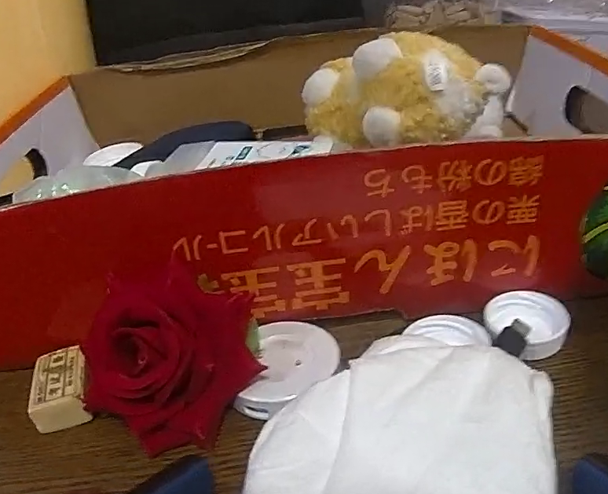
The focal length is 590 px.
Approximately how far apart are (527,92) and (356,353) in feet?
0.86

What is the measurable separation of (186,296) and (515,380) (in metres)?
0.10

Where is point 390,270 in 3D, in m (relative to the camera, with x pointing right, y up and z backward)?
(0.030, -0.008, -0.200)

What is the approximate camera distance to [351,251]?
19.5cm

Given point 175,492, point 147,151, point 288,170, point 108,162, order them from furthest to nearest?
point 108,162, point 147,151, point 288,170, point 175,492

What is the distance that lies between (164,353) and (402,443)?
0.07 meters

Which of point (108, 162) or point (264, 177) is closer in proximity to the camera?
point (264, 177)

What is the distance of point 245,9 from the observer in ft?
1.59

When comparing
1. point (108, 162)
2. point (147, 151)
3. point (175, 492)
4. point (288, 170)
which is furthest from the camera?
point (108, 162)

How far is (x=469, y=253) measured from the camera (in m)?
0.20

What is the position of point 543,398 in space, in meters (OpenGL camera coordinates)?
(0.067, -0.042, -0.152)

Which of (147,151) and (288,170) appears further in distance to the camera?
(147,151)

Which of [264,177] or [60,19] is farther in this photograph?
[60,19]

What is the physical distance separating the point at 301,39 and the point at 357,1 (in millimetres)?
140

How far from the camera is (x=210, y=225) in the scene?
0.19 m

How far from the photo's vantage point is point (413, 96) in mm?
232

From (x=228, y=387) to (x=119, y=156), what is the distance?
23.9cm

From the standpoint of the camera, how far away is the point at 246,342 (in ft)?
0.60

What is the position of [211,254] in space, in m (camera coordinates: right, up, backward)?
(-0.031, -0.002, -0.193)

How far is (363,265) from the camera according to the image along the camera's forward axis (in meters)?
0.20

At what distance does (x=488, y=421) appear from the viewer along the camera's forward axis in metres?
0.15

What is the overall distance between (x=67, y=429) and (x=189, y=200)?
3.57 inches

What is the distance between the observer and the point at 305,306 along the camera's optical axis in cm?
20.7
